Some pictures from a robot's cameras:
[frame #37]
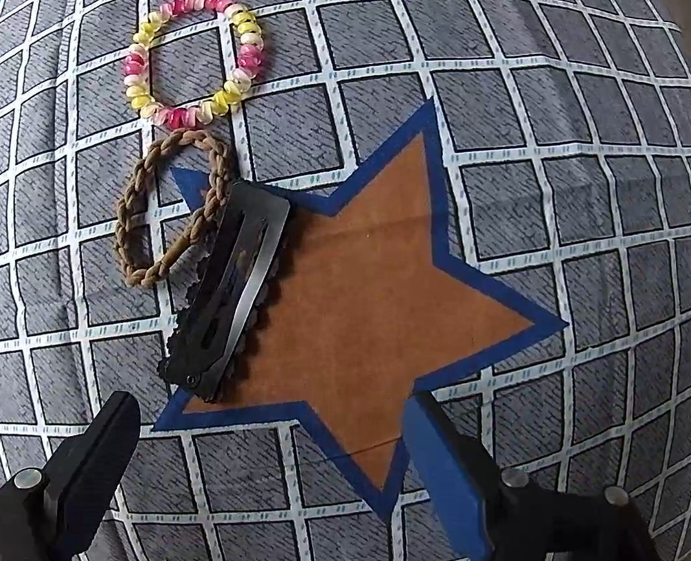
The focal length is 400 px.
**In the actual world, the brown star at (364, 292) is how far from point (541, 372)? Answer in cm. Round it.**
8

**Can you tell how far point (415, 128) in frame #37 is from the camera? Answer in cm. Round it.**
15

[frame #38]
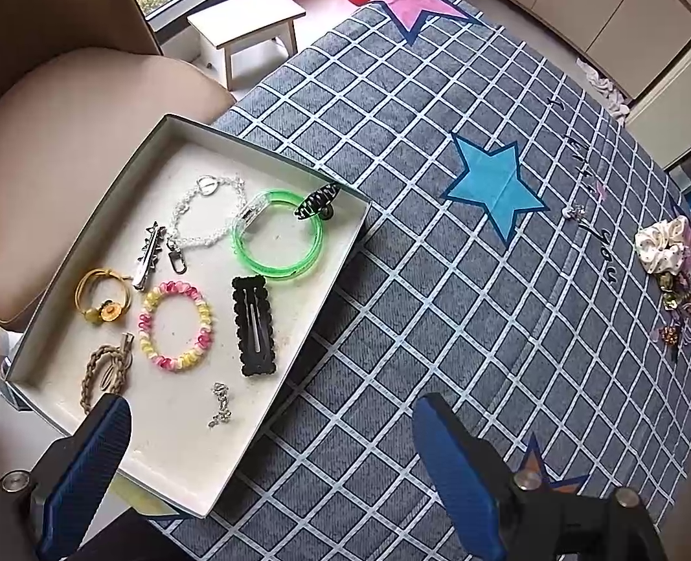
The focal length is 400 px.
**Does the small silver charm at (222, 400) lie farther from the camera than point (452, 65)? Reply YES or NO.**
NO.

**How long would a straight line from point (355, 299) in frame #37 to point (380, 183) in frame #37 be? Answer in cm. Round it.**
4

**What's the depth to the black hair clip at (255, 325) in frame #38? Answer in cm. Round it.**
32

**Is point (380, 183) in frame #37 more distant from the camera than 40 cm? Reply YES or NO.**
NO.

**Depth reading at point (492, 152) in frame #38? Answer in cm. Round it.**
41

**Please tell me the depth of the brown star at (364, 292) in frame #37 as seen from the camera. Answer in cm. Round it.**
14

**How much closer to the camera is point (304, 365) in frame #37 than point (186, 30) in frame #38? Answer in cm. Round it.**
79

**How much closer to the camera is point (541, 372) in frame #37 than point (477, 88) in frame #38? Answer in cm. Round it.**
29

